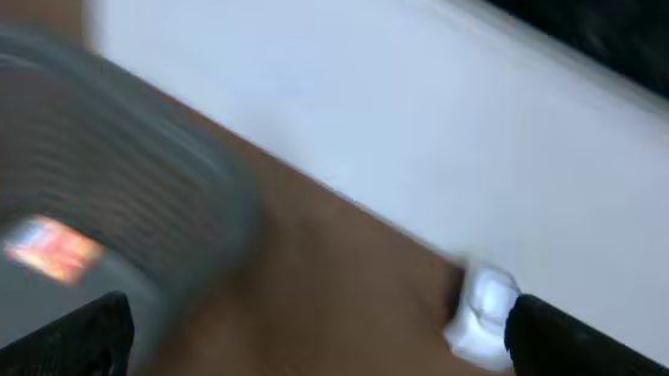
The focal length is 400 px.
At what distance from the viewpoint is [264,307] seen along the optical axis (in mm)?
542

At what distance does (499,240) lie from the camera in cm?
68.7

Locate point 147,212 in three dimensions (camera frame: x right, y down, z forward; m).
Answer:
(-0.193, 0.026, 0.398)

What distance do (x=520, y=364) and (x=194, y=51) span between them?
670 millimetres

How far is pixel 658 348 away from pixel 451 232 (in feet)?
1.398

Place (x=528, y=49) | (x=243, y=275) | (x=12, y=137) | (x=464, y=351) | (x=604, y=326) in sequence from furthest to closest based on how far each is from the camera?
(x=604, y=326) → (x=464, y=351) → (x=243, y=275) → (x=528, y=49) → (x=12, y=137)

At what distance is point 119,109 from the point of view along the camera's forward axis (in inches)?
13.27

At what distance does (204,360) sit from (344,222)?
312 millimetres

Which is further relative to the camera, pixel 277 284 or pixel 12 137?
pixel 277 284

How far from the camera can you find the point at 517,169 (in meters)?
0.584

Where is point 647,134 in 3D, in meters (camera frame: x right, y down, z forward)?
(0.385, -0.067, 0.496)

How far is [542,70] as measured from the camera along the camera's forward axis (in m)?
0.489

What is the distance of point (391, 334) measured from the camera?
0.588 m

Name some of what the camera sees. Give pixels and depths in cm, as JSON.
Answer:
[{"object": "pale wall", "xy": [350, 103], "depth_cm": 60.7}, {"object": "orange packet", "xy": [55, 250], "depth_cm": 45.2}]

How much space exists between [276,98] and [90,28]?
14.83 inches

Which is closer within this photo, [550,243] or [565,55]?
[565,55]

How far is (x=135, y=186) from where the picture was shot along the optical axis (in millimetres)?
381

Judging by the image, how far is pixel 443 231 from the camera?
715 mm
